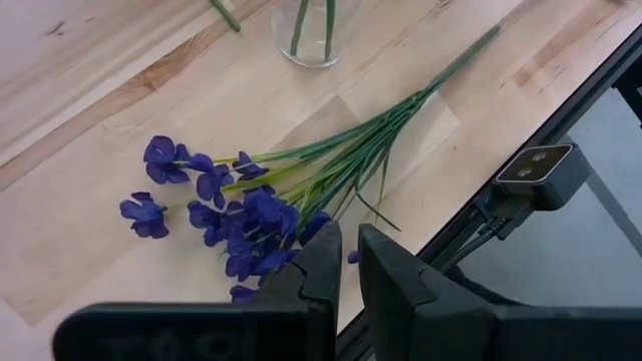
### whats the distance gripper tips -> the purple spray at (x=251, y=205)
I need it in centimeters. No need to be exact. Leave out the unit.
8

